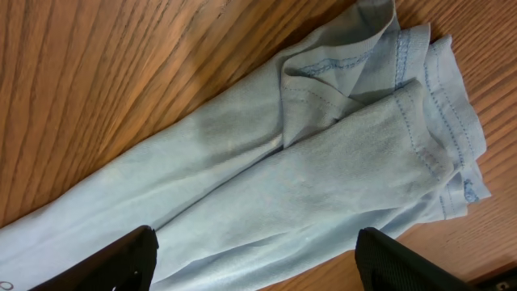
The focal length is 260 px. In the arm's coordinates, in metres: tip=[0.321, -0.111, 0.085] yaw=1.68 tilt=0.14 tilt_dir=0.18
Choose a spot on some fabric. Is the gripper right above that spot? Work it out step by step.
Fabric: at (334, 146)
Going straight down, the gripper lands at: (255, 122)
Gap right in the picture ≈ 0.053 m
Gap up in the picture ≈ -0.014 m
Picture right, in the arm's axes = (cos(yaw), sin(yaw)) = (cos(1.68), sin(1.68)) = (-0.109, 0.994)
Picture up, in the arm's axes = (-sin(yaw), cos(yaw)) = (-0.994, -0.109)
Move = gap right × picture right + gap up × picture up = 0.053 × (-0.109, 0.994) + (-0.014) × (-0.994, -0.109) = (0.008, 0.054) m
Goal = tip + move = (0.321, -0.111) + (0.008, 0.054) = (0.329, -0.057) m
Distance to move = √(0.008² + 0.054²) = 0.055 m
Lined up (within 0.02 m)? 0.055 ≥ 0.02, so no
